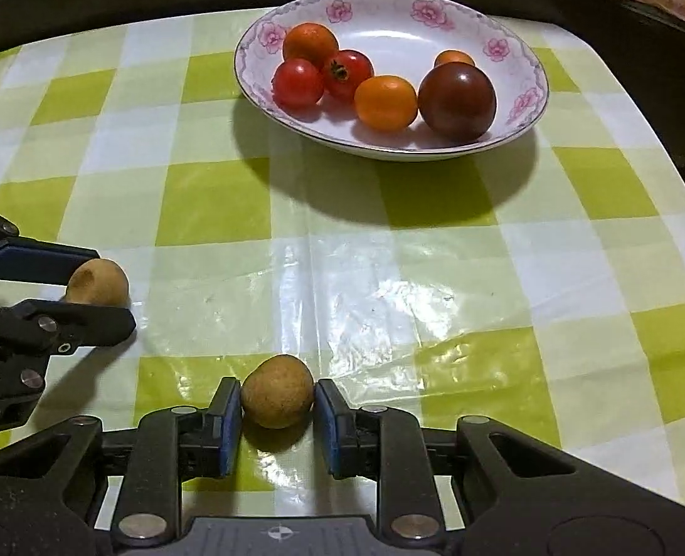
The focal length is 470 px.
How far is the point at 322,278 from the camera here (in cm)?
20.0

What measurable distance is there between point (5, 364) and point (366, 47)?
0.281 m

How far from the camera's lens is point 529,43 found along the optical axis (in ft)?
1.029

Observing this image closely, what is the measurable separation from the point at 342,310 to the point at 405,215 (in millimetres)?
60

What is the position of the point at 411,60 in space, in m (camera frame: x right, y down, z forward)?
(0.049, -0.143, 0.282)

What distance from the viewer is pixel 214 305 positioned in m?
0.191

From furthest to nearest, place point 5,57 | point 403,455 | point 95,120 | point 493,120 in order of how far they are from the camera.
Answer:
1. point 5,57
2. point 95,120
3. point 493,120
4. point 403,455

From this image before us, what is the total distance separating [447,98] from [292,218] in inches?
3.84

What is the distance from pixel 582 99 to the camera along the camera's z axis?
0.280 metres

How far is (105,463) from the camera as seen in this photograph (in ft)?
0.261

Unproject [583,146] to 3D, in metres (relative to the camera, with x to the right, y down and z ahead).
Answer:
(0.152, -0.080, 0.254)

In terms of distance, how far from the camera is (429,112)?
0.730ft

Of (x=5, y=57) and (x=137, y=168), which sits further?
(x=5, y=57)

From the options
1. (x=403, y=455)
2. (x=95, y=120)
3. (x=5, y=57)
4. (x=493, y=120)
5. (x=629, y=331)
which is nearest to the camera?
(x=403, y=455)

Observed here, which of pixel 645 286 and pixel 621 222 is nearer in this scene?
pixel 645 286

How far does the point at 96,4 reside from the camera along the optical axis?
0.302 meters

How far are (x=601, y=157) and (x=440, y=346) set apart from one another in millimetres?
170

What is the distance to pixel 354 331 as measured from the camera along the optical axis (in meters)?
0.187

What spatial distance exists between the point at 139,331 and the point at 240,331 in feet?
0.142

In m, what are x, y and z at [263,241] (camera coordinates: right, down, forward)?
(-0.036, -0.017, 0.210)

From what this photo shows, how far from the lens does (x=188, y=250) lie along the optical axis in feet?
0.673

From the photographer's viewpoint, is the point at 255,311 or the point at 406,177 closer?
the point at 255,311

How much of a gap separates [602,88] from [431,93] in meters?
0.173
